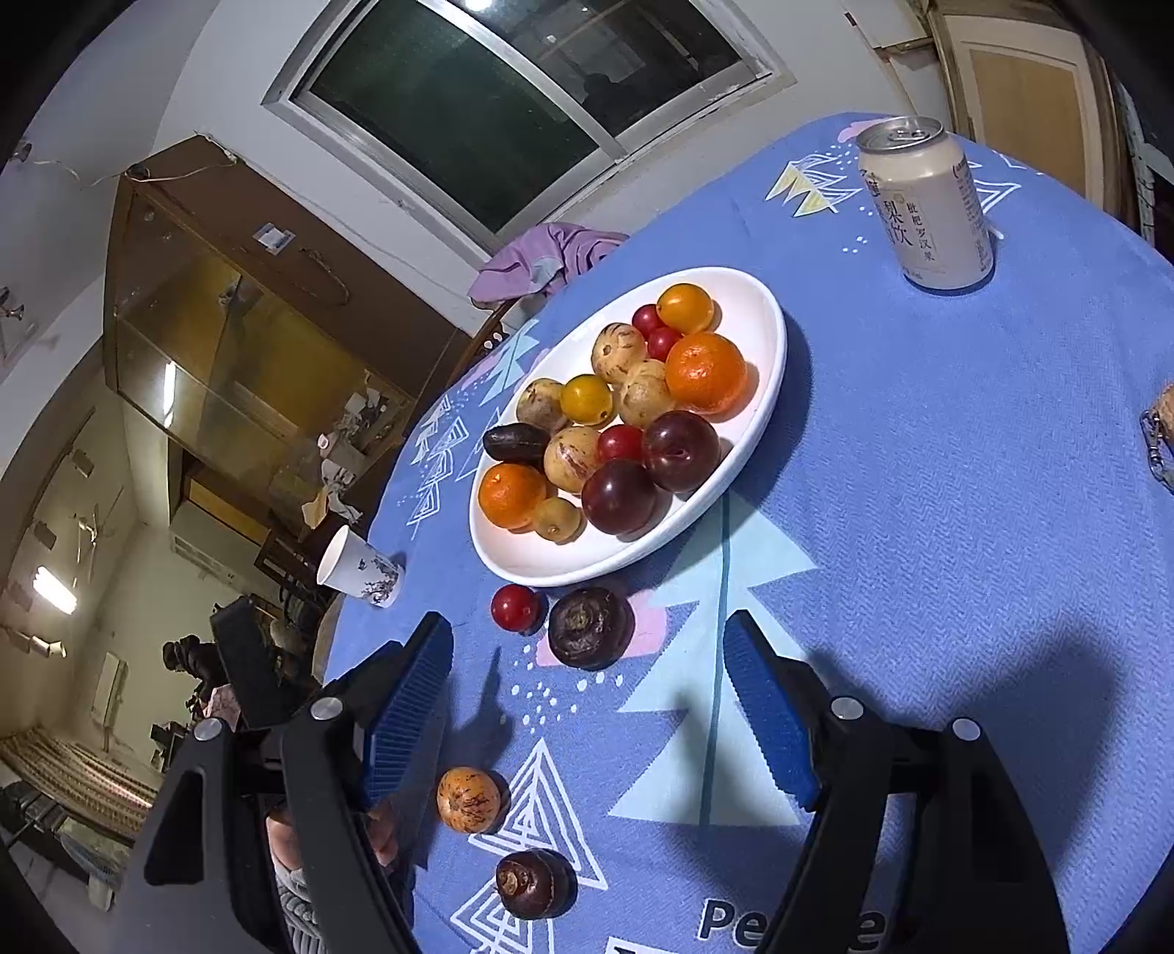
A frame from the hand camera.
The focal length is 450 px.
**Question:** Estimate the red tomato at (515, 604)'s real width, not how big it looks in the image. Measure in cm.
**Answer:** About 3 centimeters

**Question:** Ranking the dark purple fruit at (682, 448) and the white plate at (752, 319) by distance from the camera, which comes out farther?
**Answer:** The white plate

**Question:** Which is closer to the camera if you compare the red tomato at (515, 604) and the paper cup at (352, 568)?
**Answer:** The red tomato

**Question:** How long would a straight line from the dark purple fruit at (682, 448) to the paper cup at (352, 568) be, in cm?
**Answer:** About 37 centimeters

